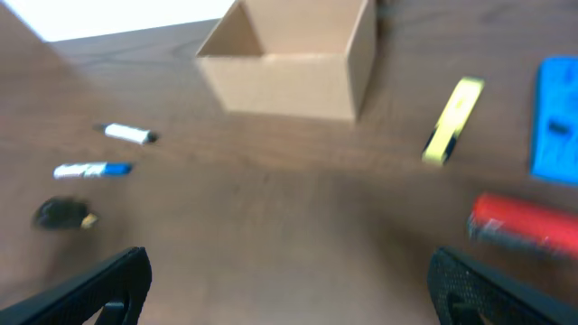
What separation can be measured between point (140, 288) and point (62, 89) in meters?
0.71

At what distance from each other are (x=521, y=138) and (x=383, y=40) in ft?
0.75

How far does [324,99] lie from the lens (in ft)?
1.12

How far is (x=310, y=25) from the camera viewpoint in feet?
1.40

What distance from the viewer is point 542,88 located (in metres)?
0.29

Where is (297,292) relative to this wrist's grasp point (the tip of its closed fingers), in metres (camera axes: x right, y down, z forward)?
(0.011, 0.087, 0.175)

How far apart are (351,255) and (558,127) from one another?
219 mm

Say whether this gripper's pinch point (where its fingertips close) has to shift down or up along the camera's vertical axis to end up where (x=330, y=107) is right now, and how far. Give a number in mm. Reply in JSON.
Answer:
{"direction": "up", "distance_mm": 99}

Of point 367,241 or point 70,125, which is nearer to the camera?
point 367,241

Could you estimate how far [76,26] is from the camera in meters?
0.74

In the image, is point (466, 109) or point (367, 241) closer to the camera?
point (367, 241)

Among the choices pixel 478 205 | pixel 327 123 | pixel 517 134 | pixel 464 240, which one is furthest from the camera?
pixel 327 123

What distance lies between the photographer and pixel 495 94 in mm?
327

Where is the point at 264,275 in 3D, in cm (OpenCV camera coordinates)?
(-2.2, 11.2, 28.7)

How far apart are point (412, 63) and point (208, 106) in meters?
0.30

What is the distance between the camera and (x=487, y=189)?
0.27m

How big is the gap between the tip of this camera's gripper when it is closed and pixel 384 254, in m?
0.20

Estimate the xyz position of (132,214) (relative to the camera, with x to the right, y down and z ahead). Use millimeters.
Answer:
(-199, 69, 376)

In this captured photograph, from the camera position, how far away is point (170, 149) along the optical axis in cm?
42.5

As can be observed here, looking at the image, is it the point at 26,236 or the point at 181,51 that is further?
the point at 181,51

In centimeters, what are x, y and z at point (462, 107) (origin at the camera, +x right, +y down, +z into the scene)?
(18.9, -5.7, 31.1)

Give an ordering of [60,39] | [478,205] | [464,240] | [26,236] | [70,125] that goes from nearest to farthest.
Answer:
[478,205] → [464,240] → [26,236] → [70,125] → [60,39]

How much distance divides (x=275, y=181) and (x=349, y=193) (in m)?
0.09

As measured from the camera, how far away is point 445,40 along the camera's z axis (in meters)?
0.39

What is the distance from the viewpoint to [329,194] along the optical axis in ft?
1.04

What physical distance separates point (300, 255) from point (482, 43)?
35.1 centimetres

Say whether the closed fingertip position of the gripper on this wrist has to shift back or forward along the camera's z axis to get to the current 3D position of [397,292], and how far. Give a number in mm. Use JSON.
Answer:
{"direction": "forward", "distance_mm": 152}
